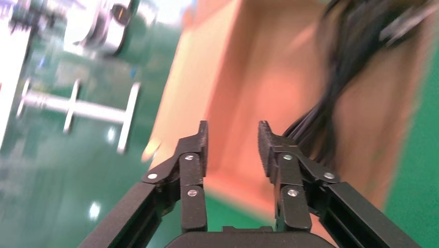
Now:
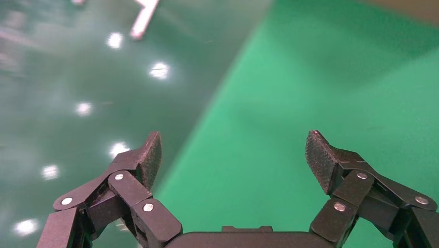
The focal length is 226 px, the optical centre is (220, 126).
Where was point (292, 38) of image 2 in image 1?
[247, 218]
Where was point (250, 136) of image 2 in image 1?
out of view
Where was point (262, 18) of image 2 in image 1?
[216, 194]
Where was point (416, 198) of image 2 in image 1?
on the gripper
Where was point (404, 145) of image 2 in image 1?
out of view
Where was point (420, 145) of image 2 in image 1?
out of view
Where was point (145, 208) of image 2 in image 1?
on the gripper
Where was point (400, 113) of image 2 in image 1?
out of view
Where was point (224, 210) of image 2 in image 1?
out of view
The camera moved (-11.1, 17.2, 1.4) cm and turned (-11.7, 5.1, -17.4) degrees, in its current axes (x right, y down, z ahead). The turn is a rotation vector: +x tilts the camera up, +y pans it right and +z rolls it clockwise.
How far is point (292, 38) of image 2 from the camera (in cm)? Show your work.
In image 1: (247, 218)
Lens distortion: small
Without the rotation = (247, 218) rotated by (11.7, -5.1, 17.4) degrees = (206, 169)
Parallax in y = 169 - 38 = 131 px
Pixels from centre = 169 - 126 = 43 px
Depth = (focal length · move down - pixels from centre · move ahead) / parallax = (226 · 17.2 - 43 · 1.4) / 131 = (3887.2 - 60.2) / 131 = 3827 / 131 = 29.2 cm
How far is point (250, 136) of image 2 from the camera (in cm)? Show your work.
In image 1: out of view, so can't triangulate
Depth by eye ≈ 30.2 cm
